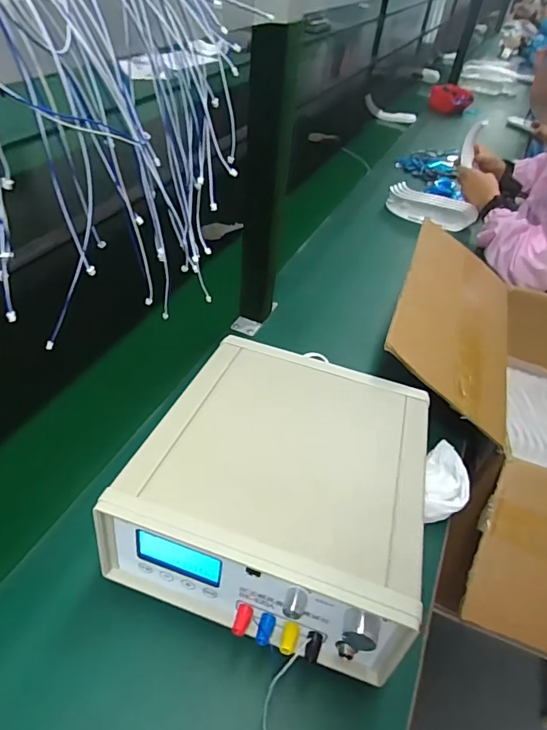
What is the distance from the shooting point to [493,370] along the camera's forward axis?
2.087 feet

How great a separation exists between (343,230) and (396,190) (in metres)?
0.22

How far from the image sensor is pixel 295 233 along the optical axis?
99.0 centimetres

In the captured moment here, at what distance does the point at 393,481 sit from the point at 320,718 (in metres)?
0.22

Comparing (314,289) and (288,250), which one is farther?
(288,250)

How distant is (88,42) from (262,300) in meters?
0.45

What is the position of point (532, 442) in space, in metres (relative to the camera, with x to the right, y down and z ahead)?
(0.455, 0.135, 0.797)

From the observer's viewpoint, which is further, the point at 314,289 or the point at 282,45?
the point at 314,289

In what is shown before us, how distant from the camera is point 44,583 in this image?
0.43 meters

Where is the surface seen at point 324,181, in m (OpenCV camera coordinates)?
(0.136, -0.490, 1.211)

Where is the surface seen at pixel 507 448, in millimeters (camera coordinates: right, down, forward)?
(285, 102, 552)

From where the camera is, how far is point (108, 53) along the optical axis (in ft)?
0.95

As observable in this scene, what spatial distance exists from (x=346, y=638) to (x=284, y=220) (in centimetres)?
88.1

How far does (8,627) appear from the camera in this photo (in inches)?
15.90

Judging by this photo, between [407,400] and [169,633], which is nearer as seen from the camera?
[169,633]

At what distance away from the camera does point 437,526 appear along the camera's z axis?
0.52 m

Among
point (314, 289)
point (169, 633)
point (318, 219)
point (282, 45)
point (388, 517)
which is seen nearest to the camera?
point (388, 517)

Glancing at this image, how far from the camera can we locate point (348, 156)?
4.322 ft

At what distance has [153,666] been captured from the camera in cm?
41.1

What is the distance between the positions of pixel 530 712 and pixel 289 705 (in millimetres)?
887

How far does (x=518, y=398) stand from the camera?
85.1 centimetres

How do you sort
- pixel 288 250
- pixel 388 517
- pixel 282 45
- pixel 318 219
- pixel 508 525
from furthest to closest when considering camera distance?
1. pixel 318 219
2. pixel 288 250
3. pixel 508 525
4. pixel 282 45
5. pixel 388 517

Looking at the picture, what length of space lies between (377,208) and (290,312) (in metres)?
0.46
